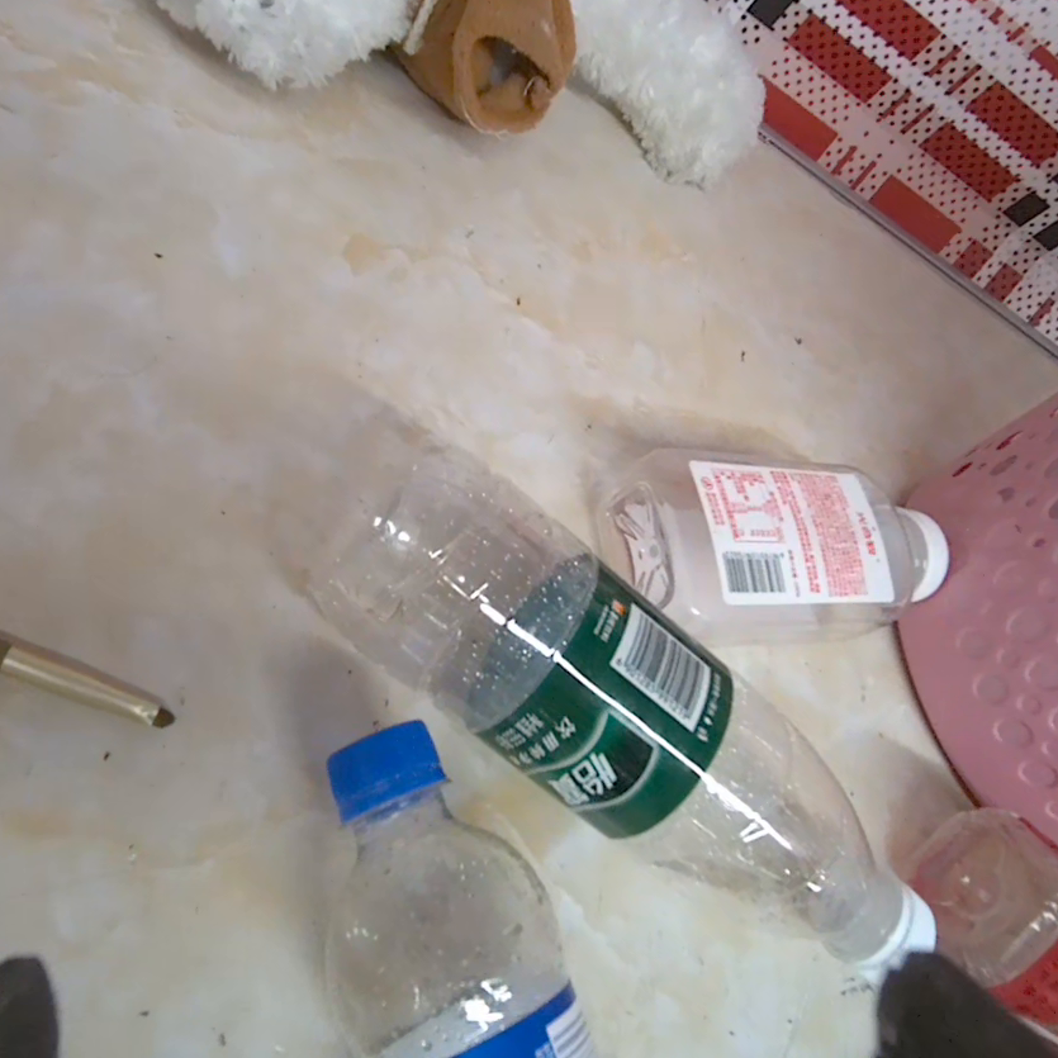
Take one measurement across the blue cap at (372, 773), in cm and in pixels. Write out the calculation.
Real size ≈ 2.9 cm
Opposite edges: (332, 790), (435, 748)
Size in pixels = √((435 − 332)² + (790 − 748)²) = 111 px
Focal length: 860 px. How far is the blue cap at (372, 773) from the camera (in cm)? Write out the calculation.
Distance = focal length × real size / size in pixels = 860 × 2.9 / 111 = 22.5 cm
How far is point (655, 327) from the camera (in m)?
0.396
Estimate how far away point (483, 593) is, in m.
0.261
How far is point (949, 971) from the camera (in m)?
0.089
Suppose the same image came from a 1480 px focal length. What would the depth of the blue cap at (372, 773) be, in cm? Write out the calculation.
Distance = focal length × real size / size in pixels = 1480 × 2.9 / 111 = 38.7 cm
